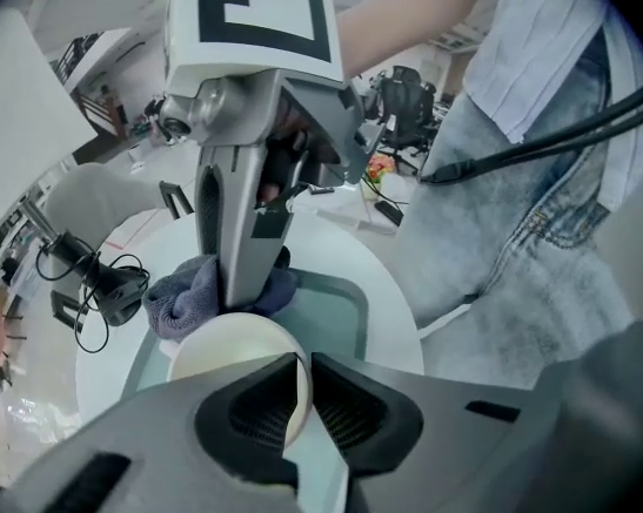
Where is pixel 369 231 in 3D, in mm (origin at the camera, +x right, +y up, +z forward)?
(220, 113, 805)

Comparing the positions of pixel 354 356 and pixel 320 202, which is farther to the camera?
pixel 320 202

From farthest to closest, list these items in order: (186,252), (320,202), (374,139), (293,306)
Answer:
(320,202)
(186,252)
(293,306)
(374,139)

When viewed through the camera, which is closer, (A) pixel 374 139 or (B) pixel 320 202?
(A) pixel 374 139

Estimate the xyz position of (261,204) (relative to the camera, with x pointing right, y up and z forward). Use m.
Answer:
(-0.033, 0.029, 0.093)

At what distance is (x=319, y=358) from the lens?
7.8cm

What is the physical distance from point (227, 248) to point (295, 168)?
0.064 m

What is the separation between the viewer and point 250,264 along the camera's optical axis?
10.4 cm

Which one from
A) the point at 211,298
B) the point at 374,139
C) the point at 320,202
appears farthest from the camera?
the point at 320,202

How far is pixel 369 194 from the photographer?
2.762 ft

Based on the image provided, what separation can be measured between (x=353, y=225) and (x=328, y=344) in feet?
2.221

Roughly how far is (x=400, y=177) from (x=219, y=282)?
47.11 inches

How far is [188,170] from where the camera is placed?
1782 mm

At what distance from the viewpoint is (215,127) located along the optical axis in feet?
0.268

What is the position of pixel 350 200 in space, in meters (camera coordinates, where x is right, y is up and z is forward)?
(0.141, 0.269, 0.834)

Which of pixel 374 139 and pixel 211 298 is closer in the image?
pixel 211 298

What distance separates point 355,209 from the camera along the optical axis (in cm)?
79.7

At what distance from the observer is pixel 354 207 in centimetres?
80.5

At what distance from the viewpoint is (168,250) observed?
0.228 m

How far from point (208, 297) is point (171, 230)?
0.875ft

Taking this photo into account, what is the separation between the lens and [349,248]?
26.5cm

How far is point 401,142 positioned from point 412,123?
0.285 meters

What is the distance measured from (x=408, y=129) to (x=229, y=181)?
275.6 cm
